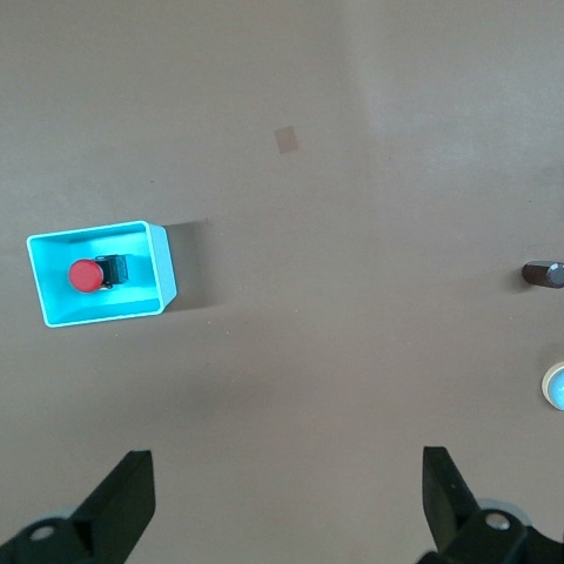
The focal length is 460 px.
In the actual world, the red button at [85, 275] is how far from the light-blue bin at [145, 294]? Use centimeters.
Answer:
about 9.2 centimeters
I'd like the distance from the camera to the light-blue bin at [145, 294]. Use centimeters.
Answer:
about 59.4 centimeters
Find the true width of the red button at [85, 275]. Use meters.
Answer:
about 0.039 meters
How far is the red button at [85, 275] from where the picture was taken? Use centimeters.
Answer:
about 51.3 centimeters
